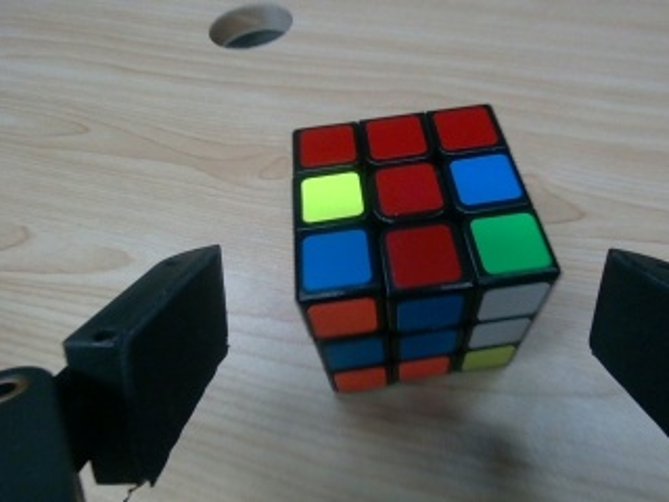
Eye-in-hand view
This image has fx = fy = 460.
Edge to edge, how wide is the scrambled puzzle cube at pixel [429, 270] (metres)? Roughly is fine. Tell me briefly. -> The real-world width of the scrambled puzzle cube at pixel [429, 270] is close to 0.05 m.
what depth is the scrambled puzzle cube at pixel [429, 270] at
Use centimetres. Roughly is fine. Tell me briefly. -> The scrambled puzzle cube at pixel [429, 270] lies at roughly 10 cm from the camera.
